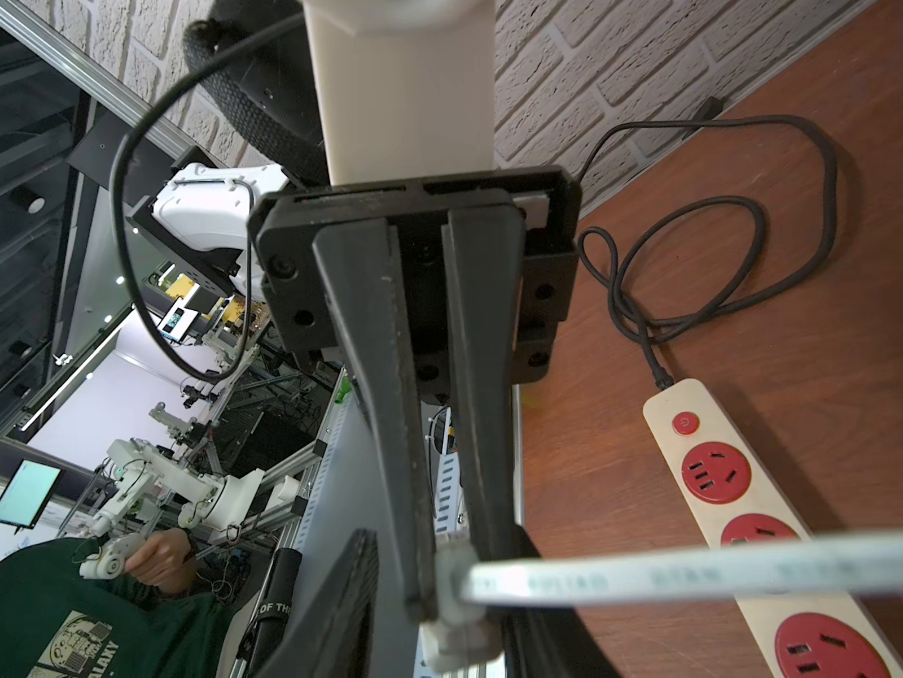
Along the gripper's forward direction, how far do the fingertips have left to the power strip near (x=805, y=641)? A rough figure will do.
4 cm
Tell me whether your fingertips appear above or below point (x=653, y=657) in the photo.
above
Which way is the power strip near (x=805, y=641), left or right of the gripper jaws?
right
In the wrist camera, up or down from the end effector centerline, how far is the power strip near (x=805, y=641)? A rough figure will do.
down by 11 cm
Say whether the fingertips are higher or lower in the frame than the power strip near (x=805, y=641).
higher
